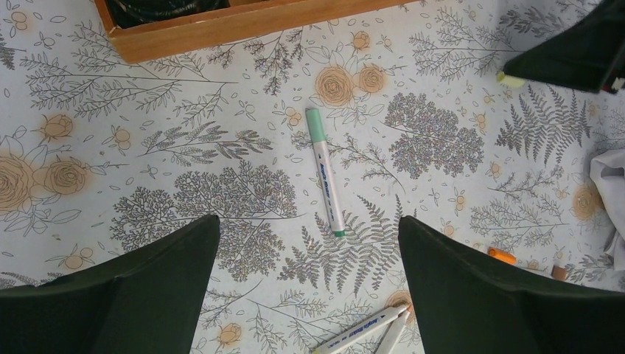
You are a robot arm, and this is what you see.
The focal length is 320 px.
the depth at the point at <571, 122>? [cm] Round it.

Its depth is about 40 cm.

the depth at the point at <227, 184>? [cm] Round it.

Its depth is about 28 cm.

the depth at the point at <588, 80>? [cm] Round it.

Its depth is about 30 cm.

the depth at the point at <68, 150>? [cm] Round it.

Its depth is about 25 cm.

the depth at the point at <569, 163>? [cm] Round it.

Its depth is about 40 cm.

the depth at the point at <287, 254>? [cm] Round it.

Its depth is about 30 cm.

